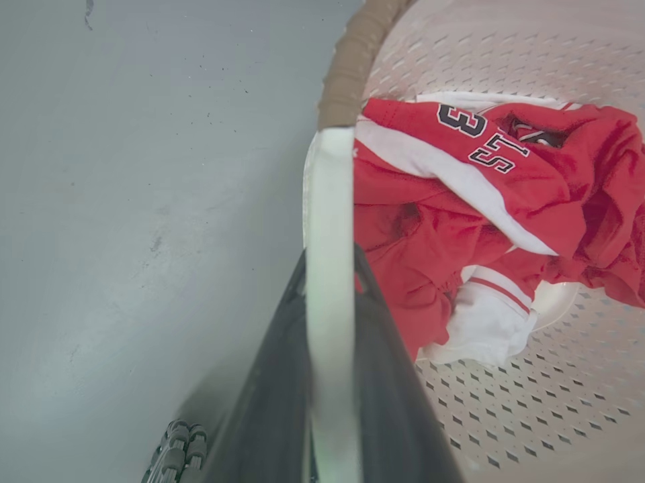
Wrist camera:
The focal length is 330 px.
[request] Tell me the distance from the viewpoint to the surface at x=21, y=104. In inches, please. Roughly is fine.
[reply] The estimated depth of the surface at x=21, y=104 from the camera is 15 in.
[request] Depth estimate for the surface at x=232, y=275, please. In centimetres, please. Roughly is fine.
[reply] From the lens, the surface at x=232, y=275 is about 43 cm away.
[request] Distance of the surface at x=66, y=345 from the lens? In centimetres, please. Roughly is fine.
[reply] Measured from the camera, the surface at x=66, y=345 is 42 cm away.
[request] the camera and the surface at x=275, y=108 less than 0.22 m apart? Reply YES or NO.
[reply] NO
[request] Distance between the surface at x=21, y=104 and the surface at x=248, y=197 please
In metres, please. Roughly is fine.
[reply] The 3D distance between the surface at x=21, y=104 and the surface at x=248, y=197 comes to 0.29 m.
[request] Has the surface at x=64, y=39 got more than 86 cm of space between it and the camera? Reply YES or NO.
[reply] NO
